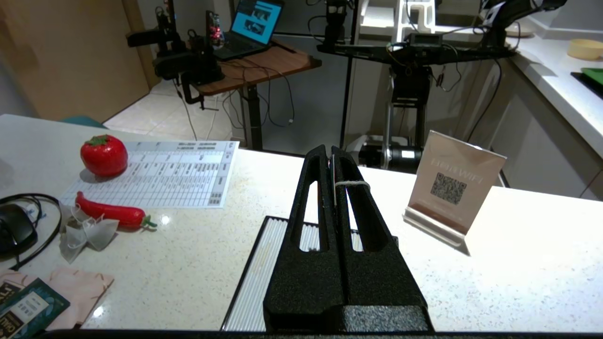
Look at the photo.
Say the depth of the spot at pixel x=87, y=217. Answer in centimetres.
Answer:
~48.6 centimetres
What is the Euclidean distance between the spot at pixel x=207, y=297 and the spot at pixel x=538, y=81 in centimetres?
Answer:
~121.3 centimetres
Which of these two is further from the camera: the red chili, the spot at pixel x=365, y=114? Answer "unknown" if you can't see it.
Answer:
the spot at pixel x=365, y=114
is there a QR sign here
Answer yes or no.
Answer:
yes
